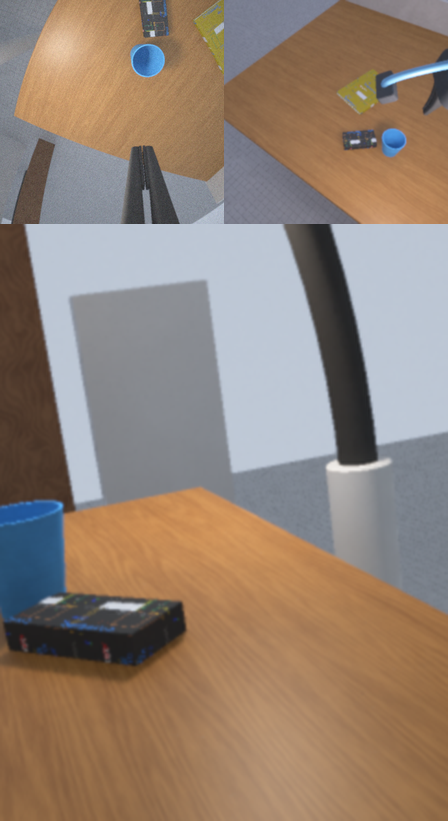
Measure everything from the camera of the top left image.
Input: The cup at (147, 60), left of the hand or right of it? Answer in JSON.
Output: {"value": "right"}
Input: What is the distance that the fingertips are from the box at (153, 14), in cm? Answer in JSON.
Output: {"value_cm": 38.7}
Input: fingertips to the cup at (147, 60), forward component along the gripper's axis only, in cm? Answer in JSON.
Output: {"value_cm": 37.4}
